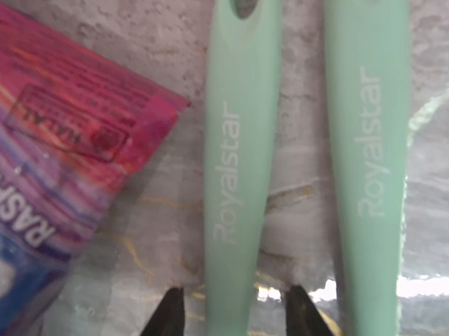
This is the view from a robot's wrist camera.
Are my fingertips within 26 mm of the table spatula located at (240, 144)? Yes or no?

no

